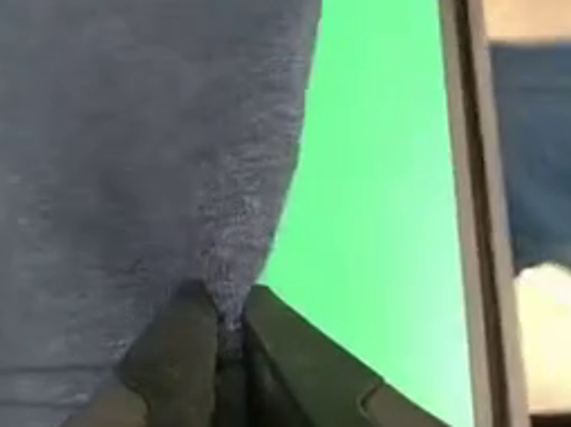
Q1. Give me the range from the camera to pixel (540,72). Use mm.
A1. 477

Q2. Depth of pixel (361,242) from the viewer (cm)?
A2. 22.9

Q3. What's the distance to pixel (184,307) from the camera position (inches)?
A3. 3.7

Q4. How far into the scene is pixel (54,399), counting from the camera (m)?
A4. 0.161

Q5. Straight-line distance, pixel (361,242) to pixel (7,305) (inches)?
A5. 4.3

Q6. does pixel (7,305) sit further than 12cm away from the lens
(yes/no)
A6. yes

